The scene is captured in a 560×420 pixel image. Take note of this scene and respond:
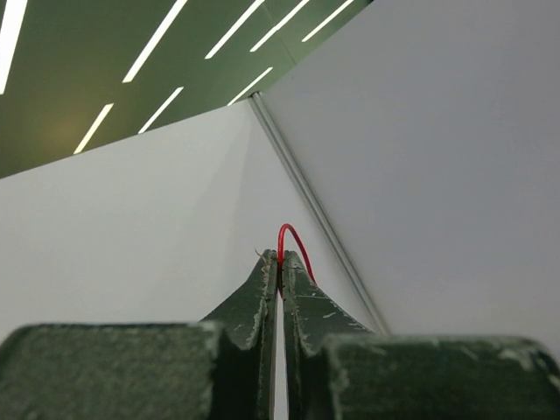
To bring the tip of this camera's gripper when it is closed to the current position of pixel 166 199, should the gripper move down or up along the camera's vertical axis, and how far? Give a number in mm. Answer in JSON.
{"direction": "up", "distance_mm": 41}

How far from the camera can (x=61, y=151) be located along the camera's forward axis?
3146mm

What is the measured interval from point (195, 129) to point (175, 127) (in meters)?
0.053

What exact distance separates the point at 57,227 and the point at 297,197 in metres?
0.620

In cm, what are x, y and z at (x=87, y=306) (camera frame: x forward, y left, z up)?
(65.6, 33.7, -16.9)

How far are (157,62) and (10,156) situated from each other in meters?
1.312

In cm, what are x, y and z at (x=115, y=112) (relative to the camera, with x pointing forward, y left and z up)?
(309.3, 135.0, 80.2)

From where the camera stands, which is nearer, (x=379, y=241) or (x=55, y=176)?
(x=55, y=176)

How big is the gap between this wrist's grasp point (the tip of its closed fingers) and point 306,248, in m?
0.911

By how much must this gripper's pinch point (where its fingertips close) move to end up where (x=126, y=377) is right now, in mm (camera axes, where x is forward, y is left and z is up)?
(-118, 13, 6)

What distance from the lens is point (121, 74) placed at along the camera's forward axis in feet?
9.023

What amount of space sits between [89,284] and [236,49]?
2.986 m

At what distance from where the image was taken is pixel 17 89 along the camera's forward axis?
234.8 centimetres

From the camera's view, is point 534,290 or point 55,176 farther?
point 534,290

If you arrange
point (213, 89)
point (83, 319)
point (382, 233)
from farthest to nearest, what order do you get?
1. point (213, 89)
2. point (382, 233)
3. point (83, 319)

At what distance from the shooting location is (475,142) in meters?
0.774

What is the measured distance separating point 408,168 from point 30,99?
2594 millimetres

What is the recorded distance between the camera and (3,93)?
2.294 metres

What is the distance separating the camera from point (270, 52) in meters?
3.567

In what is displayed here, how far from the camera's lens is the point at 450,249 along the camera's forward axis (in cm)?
91.2

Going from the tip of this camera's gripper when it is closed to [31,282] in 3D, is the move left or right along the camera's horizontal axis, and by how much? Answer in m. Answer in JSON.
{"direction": "left", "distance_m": 0.405}

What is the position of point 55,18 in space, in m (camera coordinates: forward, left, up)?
(2.062, 1.239, 1.055)

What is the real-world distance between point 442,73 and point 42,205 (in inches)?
31.15

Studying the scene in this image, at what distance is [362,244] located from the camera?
1063mm

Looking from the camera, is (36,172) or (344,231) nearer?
(36,172)

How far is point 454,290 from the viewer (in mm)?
953

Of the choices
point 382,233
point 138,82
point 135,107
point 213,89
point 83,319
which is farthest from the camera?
point 213,89
